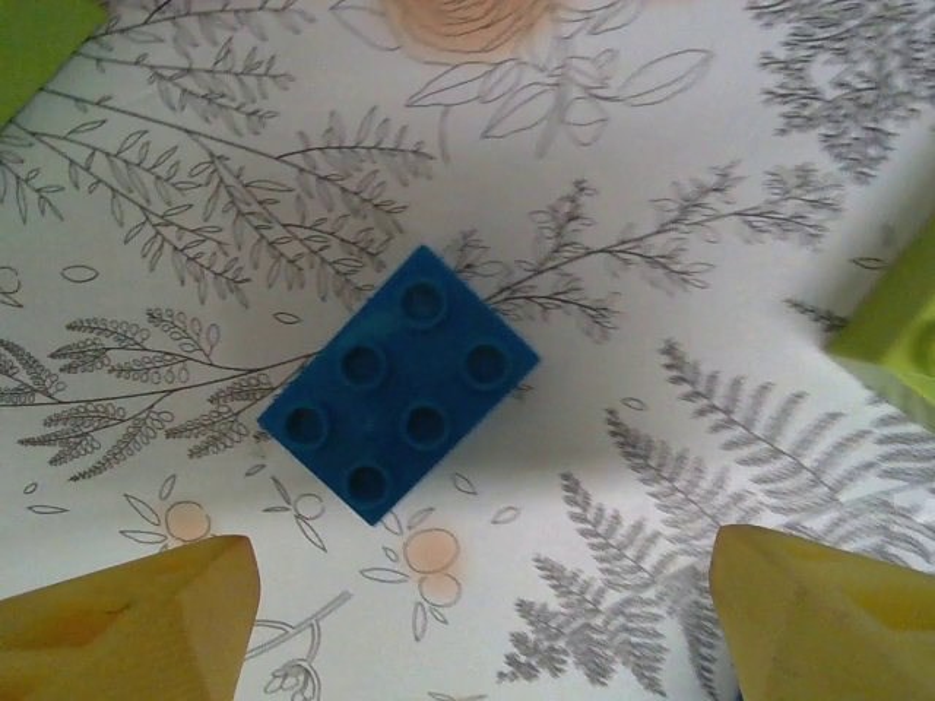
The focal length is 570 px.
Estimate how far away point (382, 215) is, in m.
0.12
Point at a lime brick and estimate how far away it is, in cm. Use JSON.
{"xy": [894, 327], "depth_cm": 11.1}
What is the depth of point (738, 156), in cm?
12.1
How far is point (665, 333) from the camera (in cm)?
12.6
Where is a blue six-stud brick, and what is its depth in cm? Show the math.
Location: (398, 384)
Endpoints: (314, 474), (482, 301)
Size in the image = sqrt((482 - 314)^2 + (474 - 301)^2) = 241 px
Actual size ≈ 4.6 cm
Depth = focal length * actual size / size in the image = 570 * 4.6 / 241 = 10.9 cm
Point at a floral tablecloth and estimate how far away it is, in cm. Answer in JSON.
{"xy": [701, 219], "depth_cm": 12.3}
